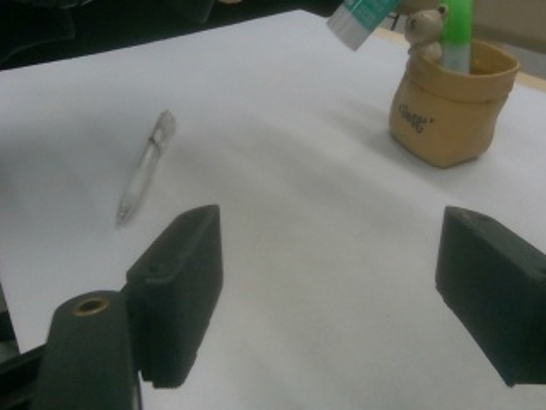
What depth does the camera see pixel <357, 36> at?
21.8 cm

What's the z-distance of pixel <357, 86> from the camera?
40.3 cm

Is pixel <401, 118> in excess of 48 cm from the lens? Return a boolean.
False

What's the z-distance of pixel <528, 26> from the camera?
132.4 cm

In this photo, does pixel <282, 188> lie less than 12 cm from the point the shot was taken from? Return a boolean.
False

